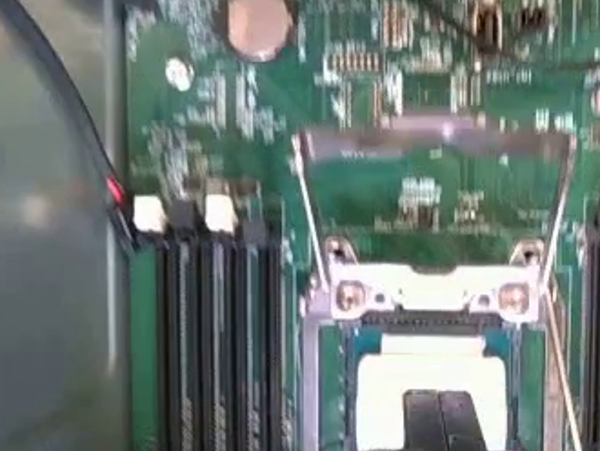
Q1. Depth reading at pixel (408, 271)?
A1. 8.1 inches

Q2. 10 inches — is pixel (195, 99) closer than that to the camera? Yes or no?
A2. Yes

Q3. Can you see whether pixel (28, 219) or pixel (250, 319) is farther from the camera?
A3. Pixel (250, 319)

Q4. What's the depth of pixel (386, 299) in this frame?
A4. 8.1 inches

